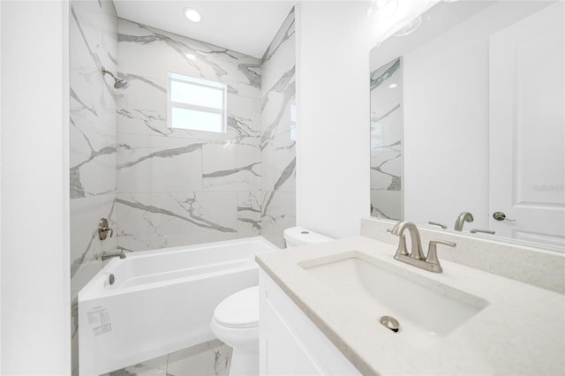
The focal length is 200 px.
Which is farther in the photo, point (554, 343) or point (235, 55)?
point (235, 55)

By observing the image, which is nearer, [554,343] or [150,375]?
[554,343]

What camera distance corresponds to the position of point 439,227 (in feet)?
2.64

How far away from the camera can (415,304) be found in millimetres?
632

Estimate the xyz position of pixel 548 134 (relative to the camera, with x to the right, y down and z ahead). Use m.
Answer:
(0.73, -0.15, 0.55)

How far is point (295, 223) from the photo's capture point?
69.7 inches

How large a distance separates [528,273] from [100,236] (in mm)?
2269

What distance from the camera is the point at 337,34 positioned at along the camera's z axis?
1284 mm

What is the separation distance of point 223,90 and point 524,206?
2565 millimetres

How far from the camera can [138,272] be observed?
1.89 m

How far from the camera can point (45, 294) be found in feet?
3.24

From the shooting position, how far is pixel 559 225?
55cm

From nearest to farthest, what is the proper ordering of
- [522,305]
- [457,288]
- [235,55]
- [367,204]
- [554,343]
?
[554,343] → [522,305] → [457,288] → [367,204] → [235,55]

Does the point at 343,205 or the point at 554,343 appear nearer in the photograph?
the point at 554,343

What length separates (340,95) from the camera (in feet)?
4.15

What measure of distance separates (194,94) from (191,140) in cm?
55

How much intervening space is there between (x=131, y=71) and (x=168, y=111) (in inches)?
18.4

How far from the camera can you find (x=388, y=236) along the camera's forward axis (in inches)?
37.4

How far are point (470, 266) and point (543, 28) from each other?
72 centimetres

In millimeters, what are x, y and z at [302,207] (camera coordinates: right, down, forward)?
(163, 163, 1653)

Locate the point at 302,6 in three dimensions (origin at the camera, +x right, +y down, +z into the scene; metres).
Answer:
(0.16, -1.48, 1.64)

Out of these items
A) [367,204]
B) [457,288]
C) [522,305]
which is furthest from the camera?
[367,204]

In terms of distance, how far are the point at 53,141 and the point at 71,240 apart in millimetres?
516
